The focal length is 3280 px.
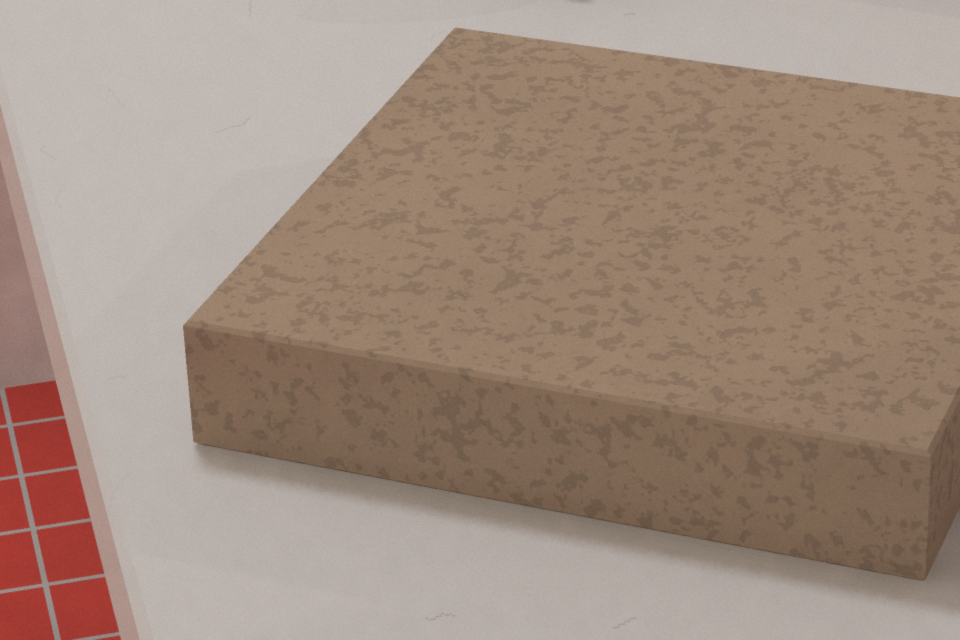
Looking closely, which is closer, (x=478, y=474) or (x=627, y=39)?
(x=478, y=474)

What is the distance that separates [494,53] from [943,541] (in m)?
0.163

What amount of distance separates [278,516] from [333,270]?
0.049m

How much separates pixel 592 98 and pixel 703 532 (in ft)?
0.398

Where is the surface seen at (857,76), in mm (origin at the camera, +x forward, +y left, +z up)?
(708, -82, 53)

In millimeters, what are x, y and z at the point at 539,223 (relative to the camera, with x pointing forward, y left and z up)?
(601, -11, 18)

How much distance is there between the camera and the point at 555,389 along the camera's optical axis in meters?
0.552

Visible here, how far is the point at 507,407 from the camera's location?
55.7 cm

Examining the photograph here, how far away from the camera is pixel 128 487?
57.6 centimetres

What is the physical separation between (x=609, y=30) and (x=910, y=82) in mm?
71

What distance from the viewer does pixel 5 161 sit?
727mm

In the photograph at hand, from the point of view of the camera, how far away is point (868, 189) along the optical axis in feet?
1.996

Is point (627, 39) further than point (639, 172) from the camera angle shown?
Yes

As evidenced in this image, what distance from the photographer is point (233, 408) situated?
58.0 centimetres

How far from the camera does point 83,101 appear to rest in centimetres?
70.9

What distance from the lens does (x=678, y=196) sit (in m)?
0.608

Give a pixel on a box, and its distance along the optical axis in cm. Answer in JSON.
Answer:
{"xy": [619, 302], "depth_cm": 57.5}

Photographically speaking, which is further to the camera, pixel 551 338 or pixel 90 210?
pixel 90 210
